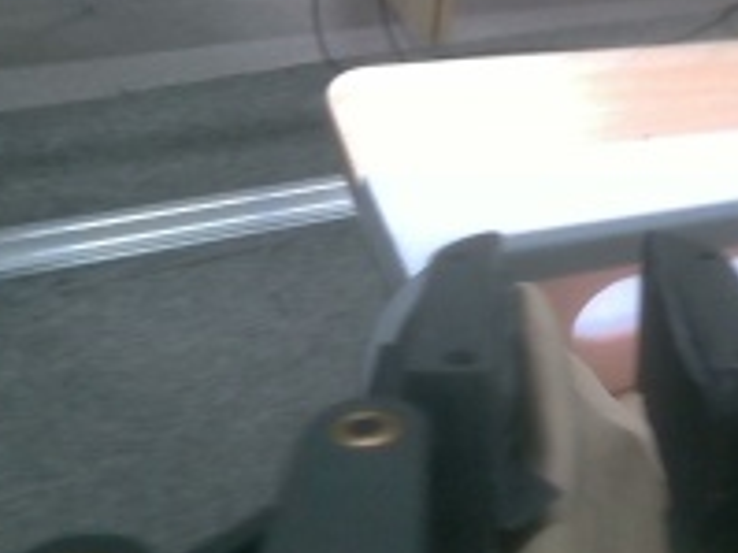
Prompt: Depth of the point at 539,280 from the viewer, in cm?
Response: It's about 15.9 centimeters away.

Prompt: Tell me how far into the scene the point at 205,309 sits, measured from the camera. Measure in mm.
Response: Its depth is about 1082 millimeters.

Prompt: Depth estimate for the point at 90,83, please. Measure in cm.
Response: I'd say 138.4 centimeters.

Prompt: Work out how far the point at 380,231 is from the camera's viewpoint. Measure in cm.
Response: Somewhere near 28.7 centimeters.

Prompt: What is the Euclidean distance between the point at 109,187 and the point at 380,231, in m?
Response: Best guess: 1.013 meters.

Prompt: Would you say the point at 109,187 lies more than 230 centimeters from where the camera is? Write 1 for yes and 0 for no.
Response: 0

